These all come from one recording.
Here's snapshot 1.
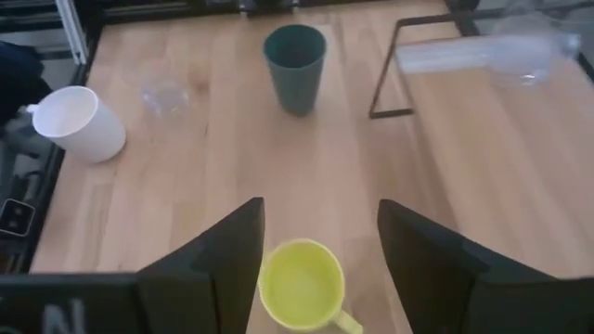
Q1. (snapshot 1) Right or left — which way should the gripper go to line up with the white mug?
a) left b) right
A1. a) left

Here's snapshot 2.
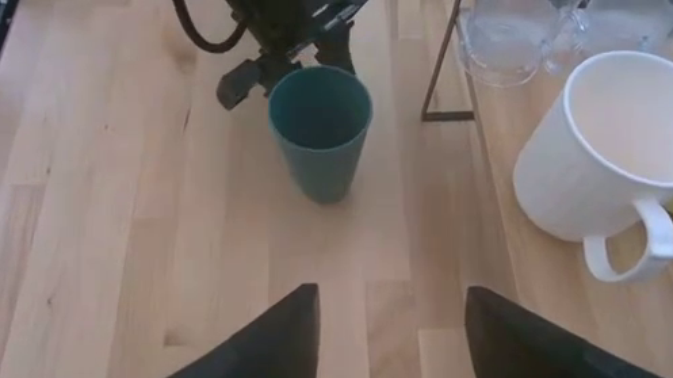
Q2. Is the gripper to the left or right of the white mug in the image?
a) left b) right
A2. a) left

